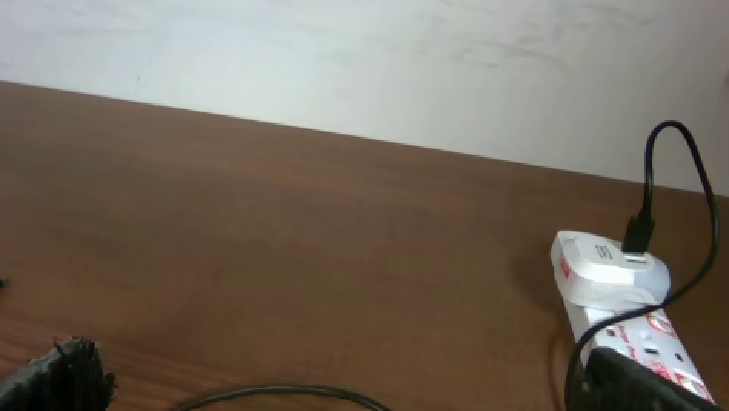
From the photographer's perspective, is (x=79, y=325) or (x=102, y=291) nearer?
(x=79, y=325)

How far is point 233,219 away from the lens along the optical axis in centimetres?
44.5

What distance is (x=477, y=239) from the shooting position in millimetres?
467

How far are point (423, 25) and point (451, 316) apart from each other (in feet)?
1.122

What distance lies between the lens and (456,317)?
371mm

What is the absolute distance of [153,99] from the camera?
64.6 cm

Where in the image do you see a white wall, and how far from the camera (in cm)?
(319,16), 56.9 cm

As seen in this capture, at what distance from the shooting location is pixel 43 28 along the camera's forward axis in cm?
61.4

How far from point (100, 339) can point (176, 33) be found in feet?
1.379

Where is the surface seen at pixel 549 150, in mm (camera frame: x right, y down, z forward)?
(226, -68, 616)

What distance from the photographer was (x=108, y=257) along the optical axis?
377 millimetres

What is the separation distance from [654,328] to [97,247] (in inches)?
16.20

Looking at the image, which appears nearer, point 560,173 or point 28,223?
point 28,223

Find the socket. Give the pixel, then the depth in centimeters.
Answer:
(635, 333), 34.2 centimeters

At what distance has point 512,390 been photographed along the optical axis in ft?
1.053

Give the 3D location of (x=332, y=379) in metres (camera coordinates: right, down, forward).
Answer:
(-0.020, 0.106, 0.308)

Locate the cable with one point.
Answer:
[302,390]

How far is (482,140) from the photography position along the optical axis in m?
0.621

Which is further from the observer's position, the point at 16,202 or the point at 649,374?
the point at 16,202

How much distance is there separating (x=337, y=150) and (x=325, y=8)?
6.47 inches
